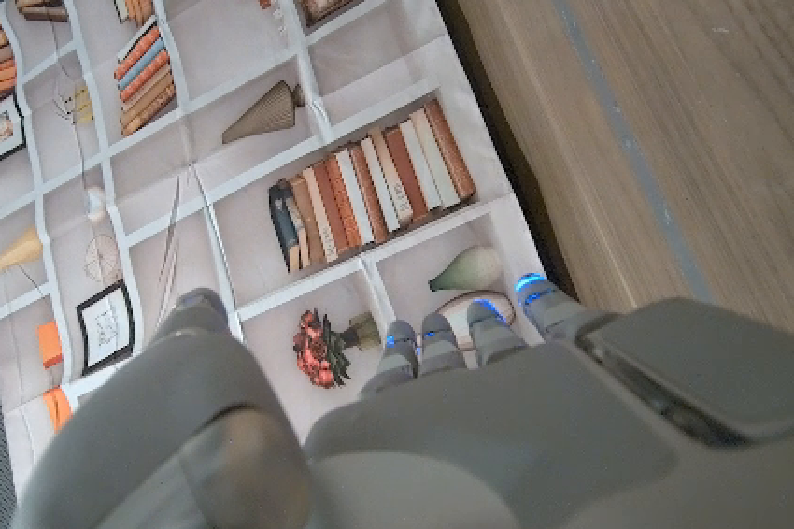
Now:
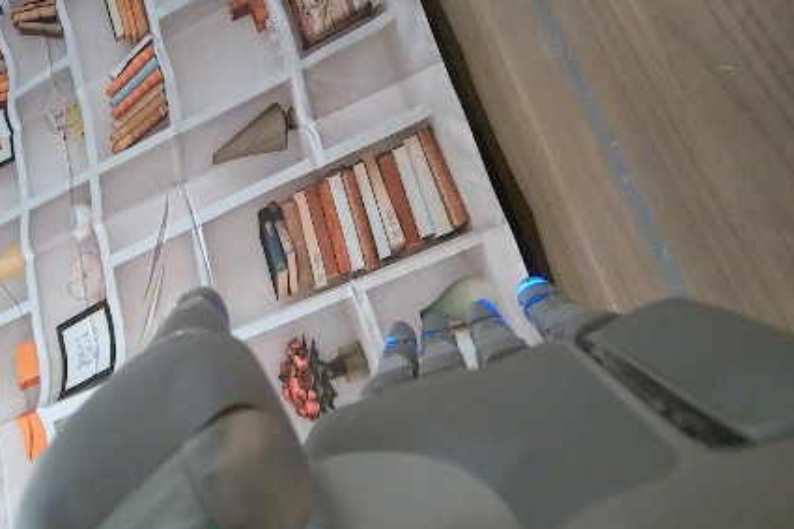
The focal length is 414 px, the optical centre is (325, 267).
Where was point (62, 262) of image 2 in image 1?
[78, 244]
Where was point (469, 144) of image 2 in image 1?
[475, 117]
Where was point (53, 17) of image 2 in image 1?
[57, 1]
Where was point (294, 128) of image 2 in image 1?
[301, 105]
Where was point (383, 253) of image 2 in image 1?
[392, 225]
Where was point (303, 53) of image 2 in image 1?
[308, 29]
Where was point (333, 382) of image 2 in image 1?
[346, 351]
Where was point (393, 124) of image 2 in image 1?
[399, 98]
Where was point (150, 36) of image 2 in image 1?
[154, 17]
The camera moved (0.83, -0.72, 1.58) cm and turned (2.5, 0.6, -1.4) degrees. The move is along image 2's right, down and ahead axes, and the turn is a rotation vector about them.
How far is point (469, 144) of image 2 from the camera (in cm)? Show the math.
In image 1: (475, 117)
Lens distortion: small, but non-square pixels can throw off triangulation
Estimated depth ≈ 50.2 cm
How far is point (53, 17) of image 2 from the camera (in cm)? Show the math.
In image 1: (57, 1)
Lens distortion: small, but non-square pixels can throw off triangulation
Estimated depth ≈ 73.2 cm
